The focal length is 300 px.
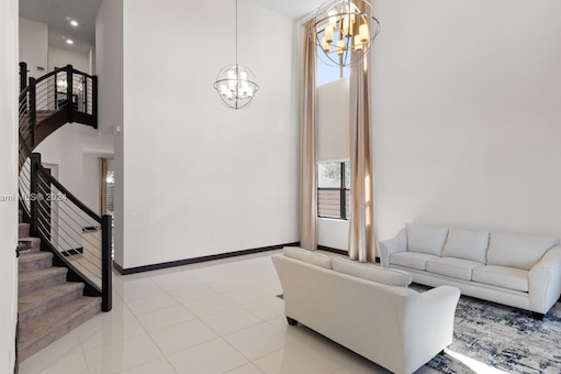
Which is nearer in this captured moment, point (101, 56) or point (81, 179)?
point (101, 56)

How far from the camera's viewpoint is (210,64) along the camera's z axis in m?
6.24

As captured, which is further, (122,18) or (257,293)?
(122,18)

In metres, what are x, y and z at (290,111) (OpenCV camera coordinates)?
(0.24, -1.88, 7.67)

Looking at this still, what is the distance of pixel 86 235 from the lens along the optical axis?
9.60 m

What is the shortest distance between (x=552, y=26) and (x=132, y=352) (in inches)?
254

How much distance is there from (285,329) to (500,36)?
5189 mm

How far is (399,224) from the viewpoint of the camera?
5.80m

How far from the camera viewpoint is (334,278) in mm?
2572

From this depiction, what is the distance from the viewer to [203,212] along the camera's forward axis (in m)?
6.11

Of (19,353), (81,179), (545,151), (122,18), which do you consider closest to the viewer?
(19,353)

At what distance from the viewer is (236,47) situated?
6.63 meters

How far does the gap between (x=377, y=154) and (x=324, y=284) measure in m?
4.13

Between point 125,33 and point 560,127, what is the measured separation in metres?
6.79

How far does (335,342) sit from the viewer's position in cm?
292

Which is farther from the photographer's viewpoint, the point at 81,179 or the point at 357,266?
the point at 81,179

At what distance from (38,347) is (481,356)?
4.03 m

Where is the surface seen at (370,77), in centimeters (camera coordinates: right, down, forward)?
(185, -224, 631)

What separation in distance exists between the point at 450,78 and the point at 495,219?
2416 mm

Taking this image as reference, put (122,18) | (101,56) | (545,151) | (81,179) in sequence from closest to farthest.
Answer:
(545,151)
(122,18)
(101,56)
(81,179)

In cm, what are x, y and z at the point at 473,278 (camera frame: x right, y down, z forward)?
(254, 121, 395)

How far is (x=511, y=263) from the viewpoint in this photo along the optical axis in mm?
4038

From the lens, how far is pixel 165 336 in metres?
3.05
